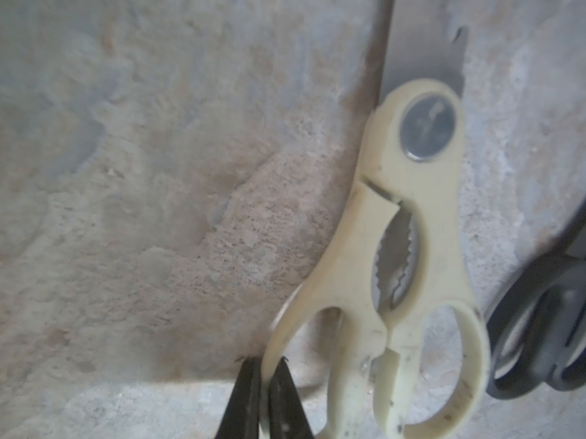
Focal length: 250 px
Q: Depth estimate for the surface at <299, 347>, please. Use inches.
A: Its depth is about 3.4 inches.
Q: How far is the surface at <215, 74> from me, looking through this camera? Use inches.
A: The camera is 2.4 inches from the surface at <215, 74>.
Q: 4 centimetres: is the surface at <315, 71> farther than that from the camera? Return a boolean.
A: True
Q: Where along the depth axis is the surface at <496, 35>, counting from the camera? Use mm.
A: Roughly 76 millimetres.
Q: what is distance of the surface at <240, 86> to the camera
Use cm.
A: It's 6.2 centimetres away.
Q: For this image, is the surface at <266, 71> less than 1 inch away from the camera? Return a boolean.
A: False
